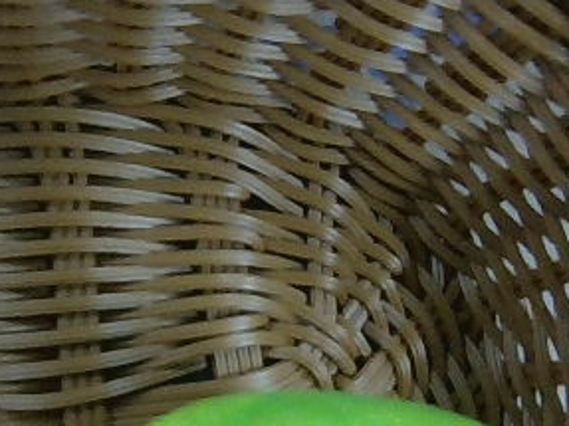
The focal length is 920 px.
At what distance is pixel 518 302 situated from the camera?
20.3 cm

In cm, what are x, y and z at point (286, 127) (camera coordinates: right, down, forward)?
(0.0, -1.8, 19.8)

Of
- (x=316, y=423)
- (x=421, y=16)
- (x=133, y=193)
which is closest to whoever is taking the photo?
(x=316, y=423)

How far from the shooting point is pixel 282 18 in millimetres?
175

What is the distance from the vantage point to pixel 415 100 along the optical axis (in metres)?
0.185

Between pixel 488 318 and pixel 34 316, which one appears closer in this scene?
pixel 34 316

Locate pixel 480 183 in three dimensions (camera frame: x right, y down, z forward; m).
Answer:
(0.040, -0.006, 0.195)

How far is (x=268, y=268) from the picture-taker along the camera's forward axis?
197mm

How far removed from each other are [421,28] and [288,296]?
6.1cm

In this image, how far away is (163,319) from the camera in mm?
188

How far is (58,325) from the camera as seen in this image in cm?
18.1

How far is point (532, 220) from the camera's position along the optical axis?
0.193m

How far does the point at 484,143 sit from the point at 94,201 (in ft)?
0.260

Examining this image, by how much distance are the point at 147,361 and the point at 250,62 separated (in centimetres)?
6.4

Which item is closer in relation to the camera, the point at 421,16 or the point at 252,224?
the point at 421,16

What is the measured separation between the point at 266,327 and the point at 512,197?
0.057 meters

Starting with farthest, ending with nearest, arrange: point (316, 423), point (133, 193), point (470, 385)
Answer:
point (470, 385) → point (133, 193) → point (316, 423)

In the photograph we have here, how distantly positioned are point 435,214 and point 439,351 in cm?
3.1

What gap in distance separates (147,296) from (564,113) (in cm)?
8.8

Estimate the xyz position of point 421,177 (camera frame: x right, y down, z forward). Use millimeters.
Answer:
(29, -7, 199)

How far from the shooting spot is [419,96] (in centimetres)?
18.4

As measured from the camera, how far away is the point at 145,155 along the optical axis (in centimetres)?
19.1
